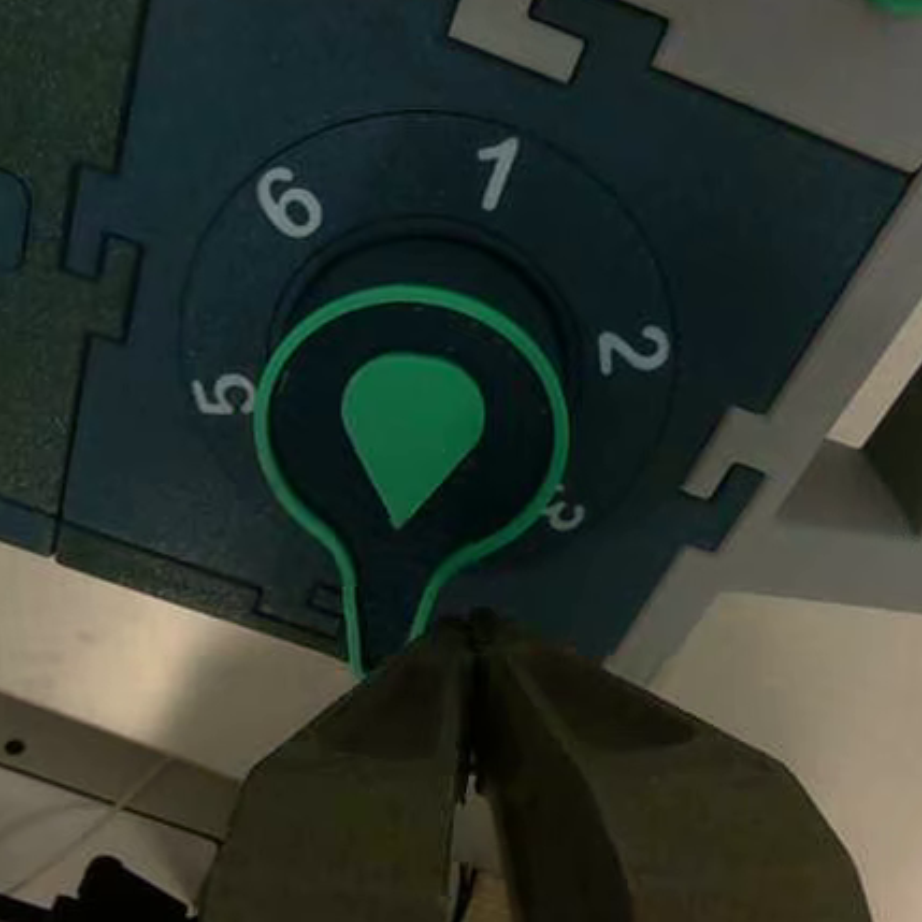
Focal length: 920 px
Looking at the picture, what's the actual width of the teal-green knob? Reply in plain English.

4.1 centimetres

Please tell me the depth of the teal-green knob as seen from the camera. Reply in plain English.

11.7 centimetres or so.

